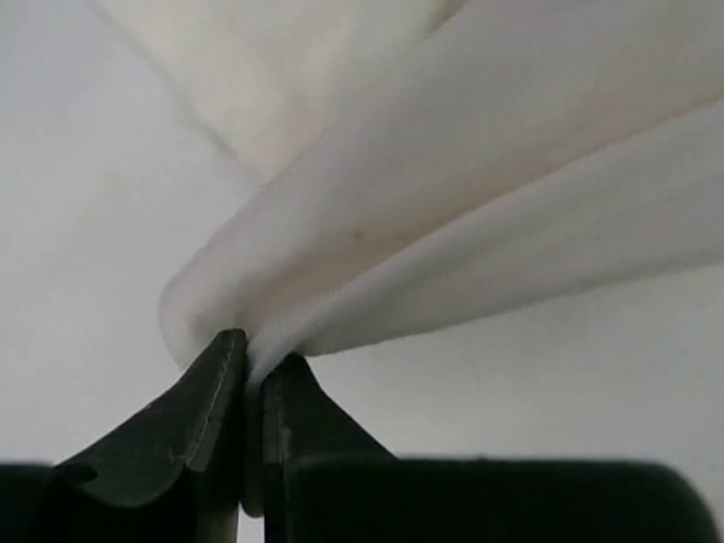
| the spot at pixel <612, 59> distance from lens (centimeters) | 14.2 |
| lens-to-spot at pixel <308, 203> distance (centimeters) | 16.6 |
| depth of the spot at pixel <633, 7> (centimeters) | 13.7 |
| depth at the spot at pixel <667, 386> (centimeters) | 17.8 |
